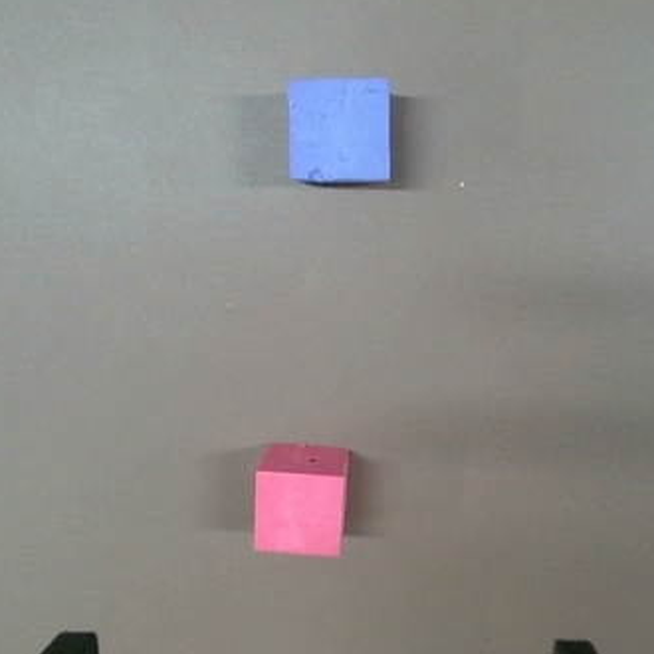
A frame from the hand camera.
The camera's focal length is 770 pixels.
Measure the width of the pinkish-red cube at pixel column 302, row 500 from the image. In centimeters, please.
roughly 6 centimeters
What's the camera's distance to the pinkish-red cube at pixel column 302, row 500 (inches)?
roughly 21 inches
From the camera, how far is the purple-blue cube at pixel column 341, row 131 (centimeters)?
roughly 46 centimeters
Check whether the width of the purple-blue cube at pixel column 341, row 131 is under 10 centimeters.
yes
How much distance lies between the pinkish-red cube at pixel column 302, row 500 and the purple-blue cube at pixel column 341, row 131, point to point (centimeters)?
roughly 24 centimeters
